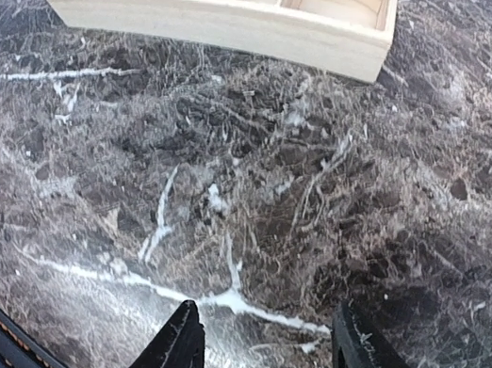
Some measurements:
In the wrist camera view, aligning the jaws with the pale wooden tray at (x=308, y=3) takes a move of one inch right and four inches up.
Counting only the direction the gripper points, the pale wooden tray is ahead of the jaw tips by nine inches.
